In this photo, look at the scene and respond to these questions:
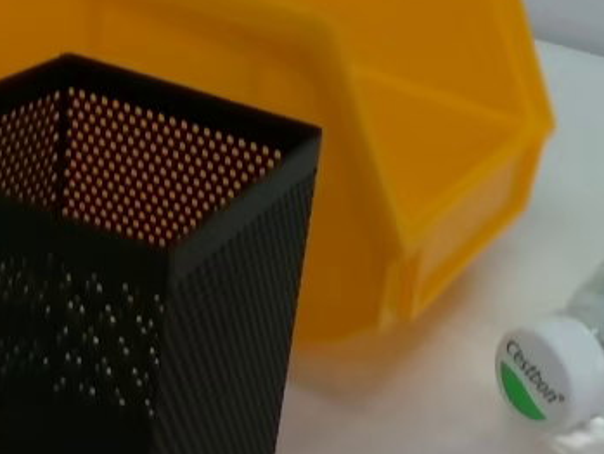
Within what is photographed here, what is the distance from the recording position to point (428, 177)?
42.9cm

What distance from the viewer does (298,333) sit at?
1.154 feet

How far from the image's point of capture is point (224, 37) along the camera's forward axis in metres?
0.312

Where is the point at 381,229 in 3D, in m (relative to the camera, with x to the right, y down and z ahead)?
(0.023, 0.001, 0.303)

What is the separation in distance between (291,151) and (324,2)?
22.2 centimetres

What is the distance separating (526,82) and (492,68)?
0.015 meters

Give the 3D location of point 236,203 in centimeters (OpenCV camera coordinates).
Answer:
(-1.3, -0.5, 20.5)

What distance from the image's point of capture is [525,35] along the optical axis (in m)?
0.399

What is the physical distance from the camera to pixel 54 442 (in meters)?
0.219

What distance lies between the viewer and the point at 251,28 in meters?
0.303

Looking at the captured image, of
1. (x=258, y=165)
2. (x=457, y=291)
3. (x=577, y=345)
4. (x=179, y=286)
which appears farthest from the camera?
(x=457, y=291)

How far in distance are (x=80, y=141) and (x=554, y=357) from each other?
145 mm

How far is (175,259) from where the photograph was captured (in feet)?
0.624

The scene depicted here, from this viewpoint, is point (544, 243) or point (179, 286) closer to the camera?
point (179, 286)

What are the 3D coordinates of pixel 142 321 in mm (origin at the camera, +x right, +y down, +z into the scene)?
(-29, 17, 197)

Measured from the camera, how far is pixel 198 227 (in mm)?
195

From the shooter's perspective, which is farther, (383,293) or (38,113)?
(383,293)

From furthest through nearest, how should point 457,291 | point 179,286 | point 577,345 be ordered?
point 457,291 → point 577,345 → point 179,286

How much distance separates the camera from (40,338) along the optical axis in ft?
0.684

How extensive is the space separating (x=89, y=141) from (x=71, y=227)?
0.081m

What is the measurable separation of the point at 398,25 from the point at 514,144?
7.5 cm

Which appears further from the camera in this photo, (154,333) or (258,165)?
(258,165)
